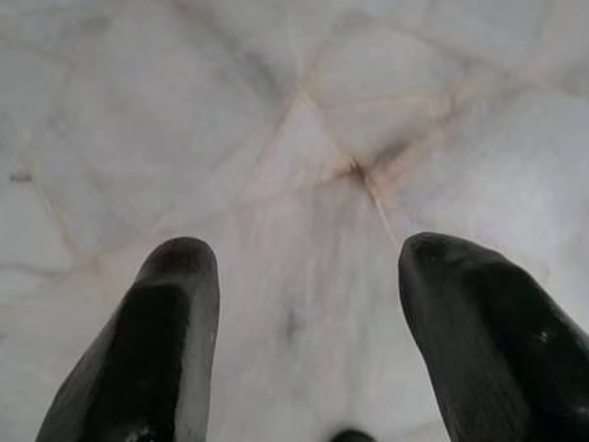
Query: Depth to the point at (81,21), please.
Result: Approx. 0.830 metres.
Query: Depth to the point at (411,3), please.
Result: Approx. 0.818 metres.
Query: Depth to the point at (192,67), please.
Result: Approx. 0.801 metres.
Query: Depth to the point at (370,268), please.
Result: Approx. 0.695 metres.
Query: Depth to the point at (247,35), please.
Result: Approx. 0.811 metres.
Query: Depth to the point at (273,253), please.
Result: Approx. 0.706 metres.
